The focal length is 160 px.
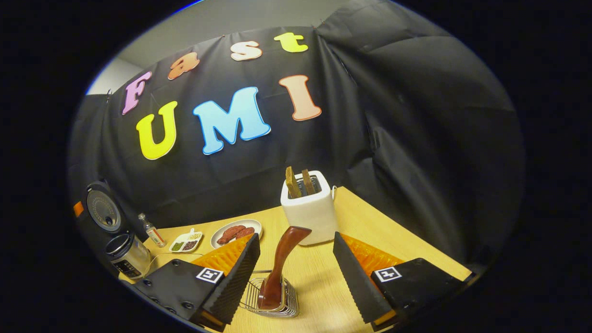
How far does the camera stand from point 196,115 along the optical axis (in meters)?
0.619

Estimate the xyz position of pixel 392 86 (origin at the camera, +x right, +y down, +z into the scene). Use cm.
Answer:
(43.7, -41.7, 50.7)

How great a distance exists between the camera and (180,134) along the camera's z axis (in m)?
0.600

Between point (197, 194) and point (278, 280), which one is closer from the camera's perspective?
point (278, 280)

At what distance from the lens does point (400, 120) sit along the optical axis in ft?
1.767

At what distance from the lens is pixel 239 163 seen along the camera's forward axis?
69.9 cm

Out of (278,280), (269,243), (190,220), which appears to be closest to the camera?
(278,280)

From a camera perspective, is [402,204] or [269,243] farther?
[402,204]

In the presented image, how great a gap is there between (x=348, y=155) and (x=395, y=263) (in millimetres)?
772

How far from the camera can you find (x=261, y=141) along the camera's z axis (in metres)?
0.719

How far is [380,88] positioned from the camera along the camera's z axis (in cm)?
57.0

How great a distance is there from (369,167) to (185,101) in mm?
1060

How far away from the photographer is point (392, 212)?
0.628 m

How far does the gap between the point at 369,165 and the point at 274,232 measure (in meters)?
0.597

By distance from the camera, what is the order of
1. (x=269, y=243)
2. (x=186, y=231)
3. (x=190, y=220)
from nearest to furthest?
(x=269, y=243), (x=186, y=231), (x=190, y=220)

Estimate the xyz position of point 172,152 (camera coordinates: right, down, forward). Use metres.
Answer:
(-0.630, -0.089, 0.594)

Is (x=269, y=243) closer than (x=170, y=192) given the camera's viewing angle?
Yes

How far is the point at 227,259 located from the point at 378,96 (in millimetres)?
827

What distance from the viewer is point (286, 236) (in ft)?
0.555

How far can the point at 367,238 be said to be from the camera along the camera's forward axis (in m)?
0.310

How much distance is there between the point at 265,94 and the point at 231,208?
68.5 cm

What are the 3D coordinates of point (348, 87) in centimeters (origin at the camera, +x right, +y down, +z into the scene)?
(28.8, -50.1, 71.5)

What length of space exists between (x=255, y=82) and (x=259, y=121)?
0.267 meters
